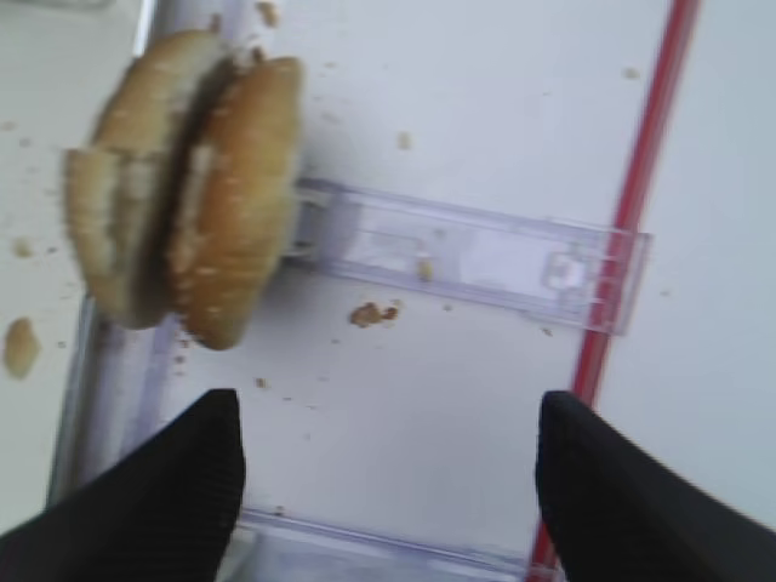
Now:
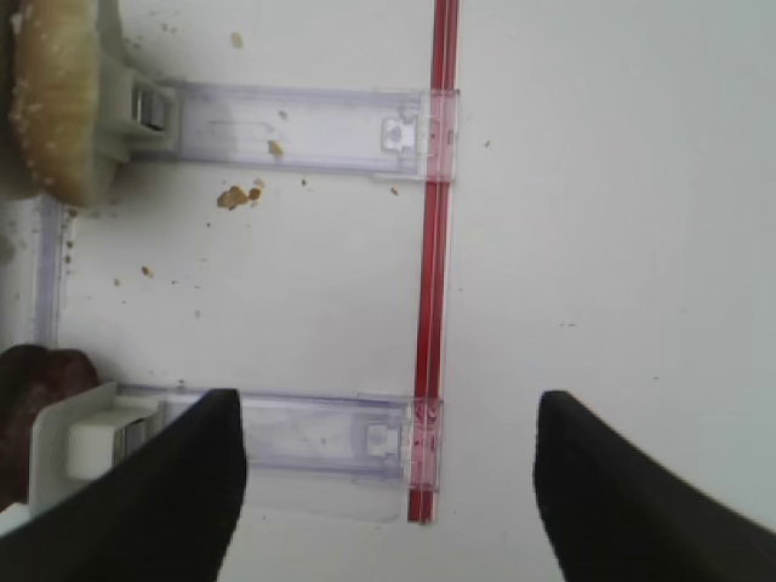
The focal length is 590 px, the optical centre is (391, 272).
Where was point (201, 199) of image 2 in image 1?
[332, 313]
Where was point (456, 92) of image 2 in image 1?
[641, 235]
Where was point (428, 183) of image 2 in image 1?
[589, 330]
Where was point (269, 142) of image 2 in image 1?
[419, 263]
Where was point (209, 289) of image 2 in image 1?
[328, 413]
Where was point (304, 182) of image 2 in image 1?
[448, 308]
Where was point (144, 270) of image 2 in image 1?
[260, 382]
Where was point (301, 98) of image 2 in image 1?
[460, 217]
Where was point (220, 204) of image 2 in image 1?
[351, 321]
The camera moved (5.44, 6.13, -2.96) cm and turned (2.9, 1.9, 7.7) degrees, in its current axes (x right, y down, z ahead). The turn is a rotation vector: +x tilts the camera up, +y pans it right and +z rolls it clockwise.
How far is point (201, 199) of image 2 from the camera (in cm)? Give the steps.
In image 1: (332, 313)
Lens distortion: small
Without the rotation = (332, 313) rotated by (-2.9, -1.9, -7.7) degrees = (320, 352)
Parallax in y = 352 - 199 = 153 px
Pixels from centre = 352 - 272 = 80 px
Depth = (focal length * move down - pixels from centre * move ahead) / parallax = (590 * 6.13 - 80 * (-2.96)) / 153 = (3616.7 - (-236.8)) / 153 = 3853.5 / 153 = 25.2 cm
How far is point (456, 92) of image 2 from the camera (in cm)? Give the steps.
In image 1: (641, 235)
Lens distortion: small
Without the rotation = (641, 235) rotated by (-2.9, -1.9, -7.7) degrees = (612, 234)
Parallax in x = 612 - 456 = 156 px
Pixels from centre = 612 - 391 = 221 px
Depth = (focal length * move right - pixels from centre * move ahead) / parallax = (590 * 5.44 - 221 * (-2.96)) / 156 = (3209.6 - (-654.16)) / 156 = 3863.76 / 156 = 24.8 cm
